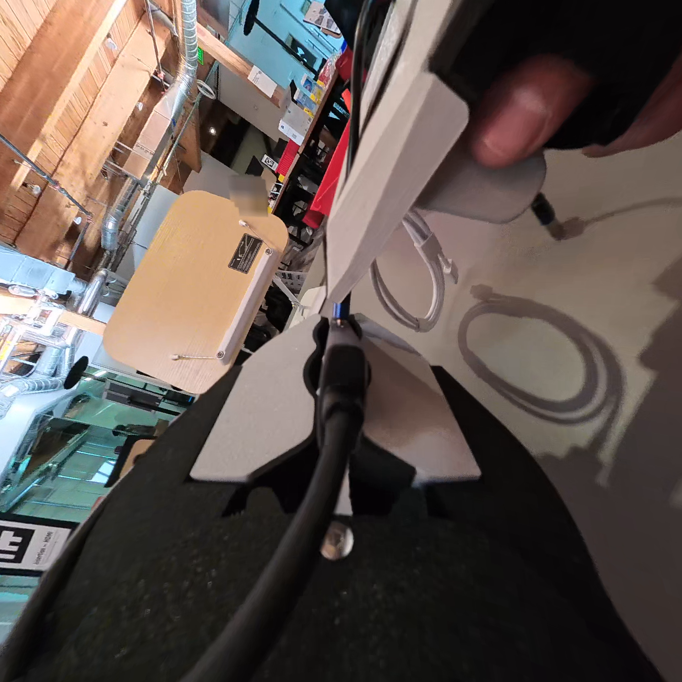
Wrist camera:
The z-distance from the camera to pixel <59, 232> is 407 centimeters.
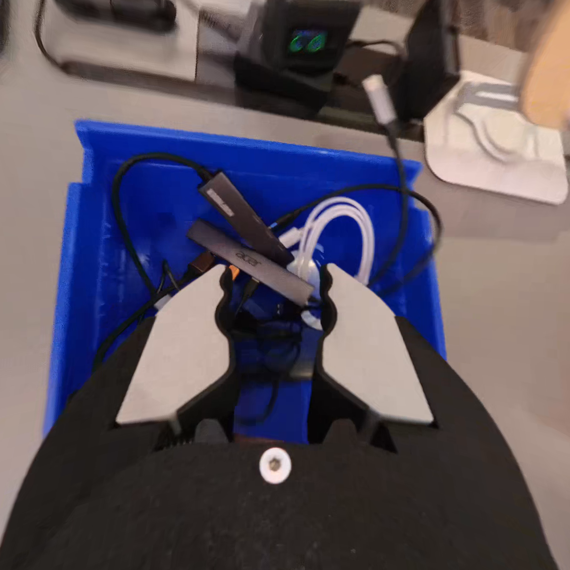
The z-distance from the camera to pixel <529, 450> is 29 centimeters.
